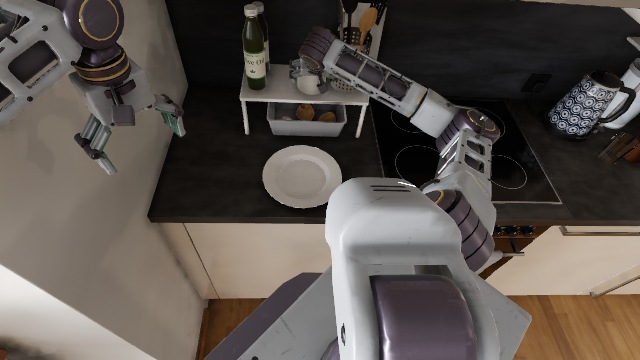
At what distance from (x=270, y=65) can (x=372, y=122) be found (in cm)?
42.1

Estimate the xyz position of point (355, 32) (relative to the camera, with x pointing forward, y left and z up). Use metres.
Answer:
(1.047, -0.110, 0.457)

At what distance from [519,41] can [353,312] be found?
140.0 centimetres

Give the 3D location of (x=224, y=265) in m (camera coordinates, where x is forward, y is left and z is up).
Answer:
(1.291, 0.365, -0.326)

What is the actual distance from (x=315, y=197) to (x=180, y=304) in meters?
0.704

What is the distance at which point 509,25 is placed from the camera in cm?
116.8

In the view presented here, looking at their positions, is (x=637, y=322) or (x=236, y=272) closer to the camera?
(x=236, y=272)

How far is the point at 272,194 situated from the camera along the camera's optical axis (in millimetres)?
1011

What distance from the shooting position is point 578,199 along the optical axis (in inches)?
44.04

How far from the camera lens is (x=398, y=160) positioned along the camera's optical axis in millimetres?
1155

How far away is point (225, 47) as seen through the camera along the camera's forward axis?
1.194 metres

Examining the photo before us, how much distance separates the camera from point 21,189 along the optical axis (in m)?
0.511

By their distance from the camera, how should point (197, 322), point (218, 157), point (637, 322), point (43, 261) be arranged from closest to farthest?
point (43, 261), point (218, 157), point (197, 322), point (637, 322)

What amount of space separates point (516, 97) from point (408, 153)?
62.8 cm

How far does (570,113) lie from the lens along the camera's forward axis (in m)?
1.237

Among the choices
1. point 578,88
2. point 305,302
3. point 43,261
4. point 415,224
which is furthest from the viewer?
point 578,88

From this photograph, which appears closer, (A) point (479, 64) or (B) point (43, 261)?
(B) point (43, 261)

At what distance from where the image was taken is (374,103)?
1.329 meters

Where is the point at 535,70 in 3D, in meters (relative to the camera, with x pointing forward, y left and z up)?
(1.319, -0.841, 0.427)

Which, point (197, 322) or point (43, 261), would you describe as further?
point (197, 322)

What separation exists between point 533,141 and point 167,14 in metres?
1.364

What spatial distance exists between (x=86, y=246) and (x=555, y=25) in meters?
1.532

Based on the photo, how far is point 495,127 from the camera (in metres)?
0.737
